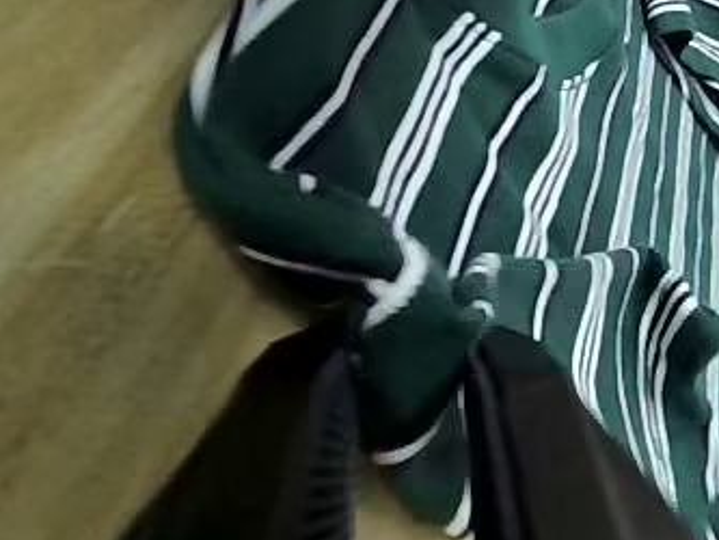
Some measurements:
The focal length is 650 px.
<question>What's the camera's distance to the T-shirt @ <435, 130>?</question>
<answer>About 11.9 cm.</answer>
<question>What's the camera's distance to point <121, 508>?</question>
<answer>About 7.7 cm.</answer>
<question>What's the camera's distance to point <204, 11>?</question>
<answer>About 9.7 cm.</answer>
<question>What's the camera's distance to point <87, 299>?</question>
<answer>About 7.9 cm.</answer>
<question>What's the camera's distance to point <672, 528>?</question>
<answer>About 6.0 cm.</answer>
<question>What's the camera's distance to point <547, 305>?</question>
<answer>About 13.8 cm.</answer>
